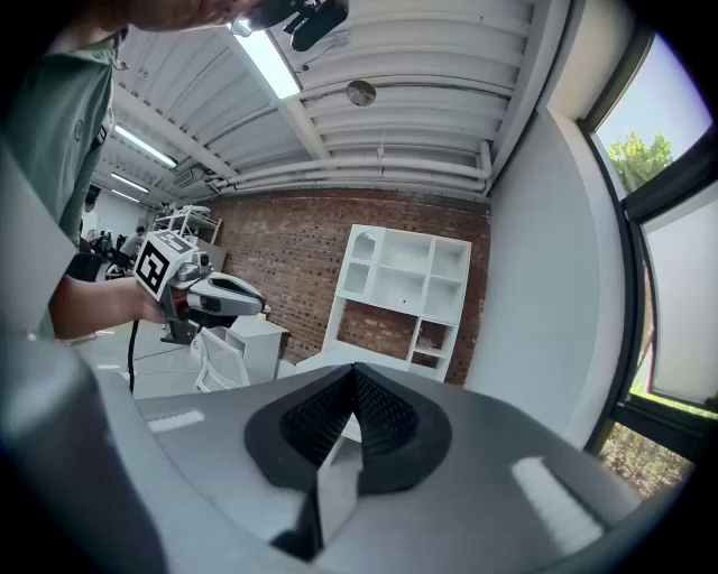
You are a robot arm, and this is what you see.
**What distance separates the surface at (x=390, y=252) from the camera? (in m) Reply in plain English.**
1.55m.

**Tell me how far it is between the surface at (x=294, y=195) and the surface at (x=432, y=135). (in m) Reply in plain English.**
About 1.80m apart.

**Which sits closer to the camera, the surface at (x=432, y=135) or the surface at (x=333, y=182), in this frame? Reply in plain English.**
The surface at (x=432, y=135) is closer to the camera.

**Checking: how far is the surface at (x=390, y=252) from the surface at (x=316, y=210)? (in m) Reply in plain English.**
About 1.08m apart.

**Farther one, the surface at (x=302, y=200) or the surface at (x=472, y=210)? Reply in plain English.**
Farther: the surface at (x=302, y=200)

